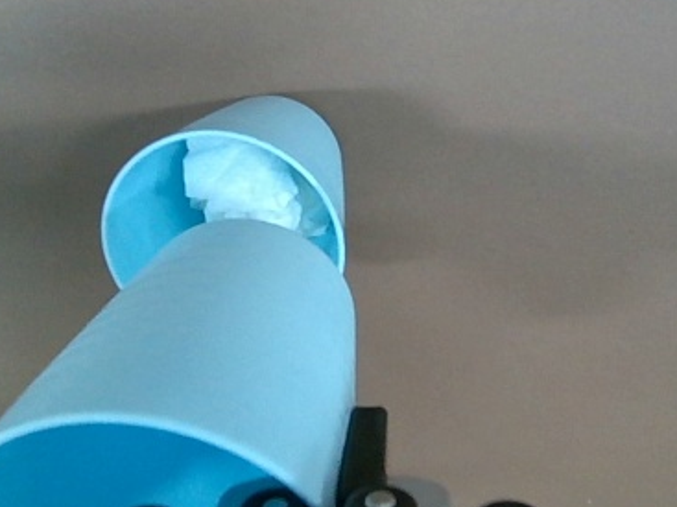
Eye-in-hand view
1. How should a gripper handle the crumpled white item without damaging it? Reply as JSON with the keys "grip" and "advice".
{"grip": "gentle", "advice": "Pinch it lightly and lift it slowly so it does not tear."}
2. Checking: how far is the surface at 187,242 from my camera right now, in cm?
17.1cm
3. Give me the range from the camera to the surface at 342,262. Measure in cm.
21.6cm
4. Roughly how much farther back than the surface at 178,436 is the surface at 609,240, in cm?
10.6cm
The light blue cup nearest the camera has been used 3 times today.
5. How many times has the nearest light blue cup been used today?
3 times
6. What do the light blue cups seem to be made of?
They seem to be made of plastic.
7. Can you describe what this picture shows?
Two light blue cups are seen against a plain brownish-grey surface, the farther one holding something white and crumpled, with black gripper parts at the bottom edge.
8. Looking at this photo, what's the depth of the spot at pixel 227,201, in cm?
22.6cm
